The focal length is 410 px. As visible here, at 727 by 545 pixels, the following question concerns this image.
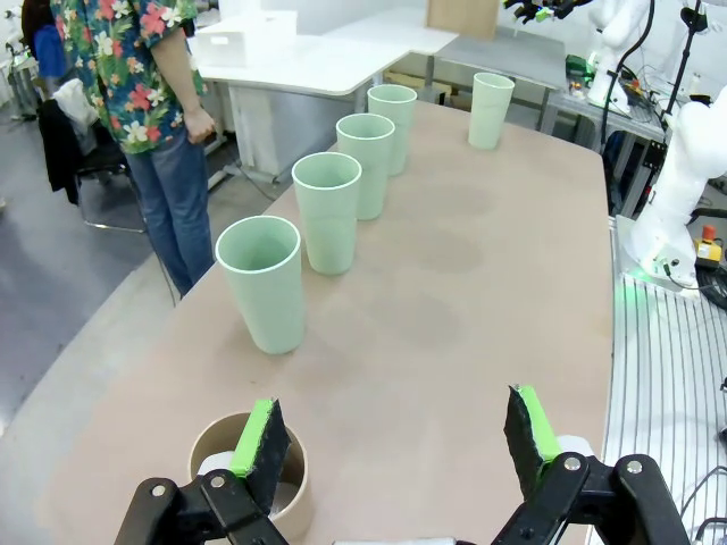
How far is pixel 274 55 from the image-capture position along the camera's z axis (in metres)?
1.397

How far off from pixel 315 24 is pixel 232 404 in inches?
91.53

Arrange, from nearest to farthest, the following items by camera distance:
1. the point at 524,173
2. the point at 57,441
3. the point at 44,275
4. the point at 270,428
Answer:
the point at 270,428, the point at 524,173, the point at 57,441, the point at 44,275

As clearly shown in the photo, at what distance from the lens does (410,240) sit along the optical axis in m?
0.661

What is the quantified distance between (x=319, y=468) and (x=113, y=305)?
1758 millimetres

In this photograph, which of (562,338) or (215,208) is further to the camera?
(215,208)

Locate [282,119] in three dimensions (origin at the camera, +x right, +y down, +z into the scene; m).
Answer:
(-0.488, -0.944, 2.239)

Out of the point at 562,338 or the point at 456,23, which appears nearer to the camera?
the point at 562,338

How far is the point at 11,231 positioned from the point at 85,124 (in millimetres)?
1077

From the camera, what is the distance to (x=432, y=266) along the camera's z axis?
0.622 m

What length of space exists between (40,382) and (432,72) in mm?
3470

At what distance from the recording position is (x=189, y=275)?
1.552 metres

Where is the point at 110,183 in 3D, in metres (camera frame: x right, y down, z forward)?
(-1.810, -0.698, 2.470)

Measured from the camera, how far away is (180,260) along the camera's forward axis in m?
1.523

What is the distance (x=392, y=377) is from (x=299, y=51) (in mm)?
1404

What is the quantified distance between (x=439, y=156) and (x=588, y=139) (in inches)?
70.70

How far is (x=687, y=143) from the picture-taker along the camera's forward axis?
61.4 cm

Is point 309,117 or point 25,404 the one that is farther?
point 309,117

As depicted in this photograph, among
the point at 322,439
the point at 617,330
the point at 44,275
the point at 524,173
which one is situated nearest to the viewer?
the point at 322,439

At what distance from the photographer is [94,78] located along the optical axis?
879 mm

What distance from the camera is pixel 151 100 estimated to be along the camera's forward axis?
94.0cm

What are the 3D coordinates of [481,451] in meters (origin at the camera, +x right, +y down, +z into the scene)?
(0.130, 0.192, 0.426)

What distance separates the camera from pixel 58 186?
6.077ft
